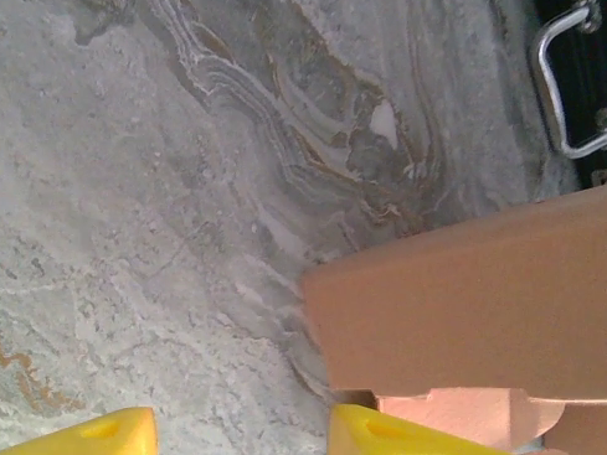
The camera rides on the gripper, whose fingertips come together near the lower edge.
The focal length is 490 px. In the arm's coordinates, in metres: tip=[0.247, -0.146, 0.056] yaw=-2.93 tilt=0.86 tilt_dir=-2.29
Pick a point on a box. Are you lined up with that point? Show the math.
Box: pixel (476, 305)
Going straight down, the gripper lands at: (122, 387)
Offset right in the image ≈ 0.075 m
Offset up in the image ≈ 0.021 m
Image right, in the arm's axes = (cos(yaw), sin(yaw)) = (cos(-2.93), sin(-2.93)) = (-0.978, -0.210)
Image up, in the arm's axes = (-sin(yaw), cos(yaw)) = (0.210, -0.978)
Move = offset right * image right + offset up * image up = 0.075 * (-0.978, -0.210) + 0.021 * (0.210, -0.978) = (-0.069, -0.036) m
Goal = tip + move = (0.247, -0.146) + (-0.069, -0.036) = (0.178, -0.182) m
Length of the move = sqrt((-0.069)^2 + (-0.036)^2) = 0.078 m
Lined up (within 0.02 m)? 0.078 >= 0.02, so no
